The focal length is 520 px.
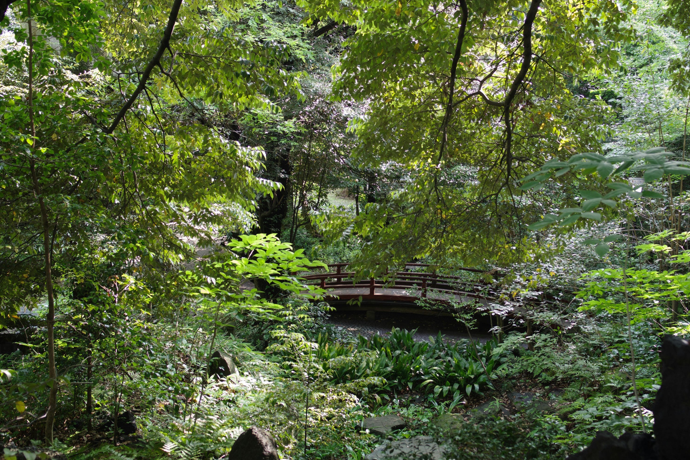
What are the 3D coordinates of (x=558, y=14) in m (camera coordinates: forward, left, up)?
(4.89, -2.08, 2.09)

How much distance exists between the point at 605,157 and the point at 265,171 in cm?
1284

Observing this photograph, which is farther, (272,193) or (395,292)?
(395,292)

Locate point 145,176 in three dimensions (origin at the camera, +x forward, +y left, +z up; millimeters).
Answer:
(5086, 1920, 525)

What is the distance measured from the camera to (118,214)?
4.69 meters

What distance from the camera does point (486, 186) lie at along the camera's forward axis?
5.20m

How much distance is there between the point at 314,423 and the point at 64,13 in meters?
4.18

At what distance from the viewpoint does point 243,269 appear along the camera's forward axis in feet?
19.7

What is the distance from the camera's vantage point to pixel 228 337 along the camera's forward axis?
10266 millimetres

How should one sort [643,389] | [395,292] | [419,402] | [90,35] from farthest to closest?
[395,292] → [419,402] → [643,389] → [90,35]

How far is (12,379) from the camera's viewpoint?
4197mm

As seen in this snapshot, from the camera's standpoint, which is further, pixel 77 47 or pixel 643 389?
pixel 643 389

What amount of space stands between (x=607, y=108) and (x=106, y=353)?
5446 millimetres

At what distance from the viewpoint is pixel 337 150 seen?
14439 millimetres

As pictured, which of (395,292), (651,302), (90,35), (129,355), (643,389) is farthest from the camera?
(395,292)

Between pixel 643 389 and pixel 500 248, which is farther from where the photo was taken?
pixel 643 389

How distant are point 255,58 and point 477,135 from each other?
247 centimetres

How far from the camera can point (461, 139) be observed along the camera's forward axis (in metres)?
5.27

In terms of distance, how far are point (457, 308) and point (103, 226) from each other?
7676 mm

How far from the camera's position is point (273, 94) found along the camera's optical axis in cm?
551

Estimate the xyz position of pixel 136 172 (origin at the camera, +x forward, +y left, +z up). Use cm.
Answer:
(487, 192, 53)

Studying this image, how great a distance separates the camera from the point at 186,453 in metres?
4.50

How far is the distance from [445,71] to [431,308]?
7250mm
